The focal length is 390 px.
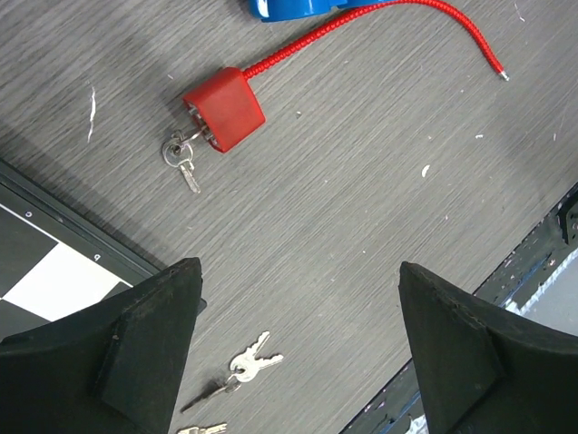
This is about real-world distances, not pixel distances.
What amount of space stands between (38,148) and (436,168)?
0.908ft

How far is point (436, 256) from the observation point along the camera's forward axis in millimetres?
369

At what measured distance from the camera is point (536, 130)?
372 millimetres

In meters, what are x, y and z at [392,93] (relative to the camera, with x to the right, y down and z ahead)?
(0.073, -0.087, 0.271)

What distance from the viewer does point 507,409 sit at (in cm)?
6.9

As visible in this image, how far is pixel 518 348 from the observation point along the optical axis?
65mm

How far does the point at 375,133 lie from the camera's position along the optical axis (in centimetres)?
27.8

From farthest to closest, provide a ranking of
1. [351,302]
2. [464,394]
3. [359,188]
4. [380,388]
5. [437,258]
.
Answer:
1. [380,388]
2. [437,258]
3. [351,302]
4. [359,188]
5. [464,394]

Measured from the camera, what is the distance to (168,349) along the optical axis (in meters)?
0.115

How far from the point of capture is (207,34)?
202mm

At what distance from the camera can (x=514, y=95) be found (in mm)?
336

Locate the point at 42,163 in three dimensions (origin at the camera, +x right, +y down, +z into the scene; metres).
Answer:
(-0.116, -0.025, 0.189)

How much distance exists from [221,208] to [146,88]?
0.262 ft

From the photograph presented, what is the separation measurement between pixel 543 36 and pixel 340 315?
0.972 feet

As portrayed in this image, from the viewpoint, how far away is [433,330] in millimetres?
108

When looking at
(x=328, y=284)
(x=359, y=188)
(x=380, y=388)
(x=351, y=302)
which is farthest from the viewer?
(x=380, y=388)

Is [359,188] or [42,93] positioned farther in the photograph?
[359,188]

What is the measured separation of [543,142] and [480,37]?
16.4cm

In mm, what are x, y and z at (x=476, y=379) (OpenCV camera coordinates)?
(40, 34, 81)

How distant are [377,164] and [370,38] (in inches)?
3.43

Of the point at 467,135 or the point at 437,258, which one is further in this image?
the point at 437,258

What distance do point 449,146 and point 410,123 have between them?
53mm

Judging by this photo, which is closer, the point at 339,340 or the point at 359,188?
the point at 359,188
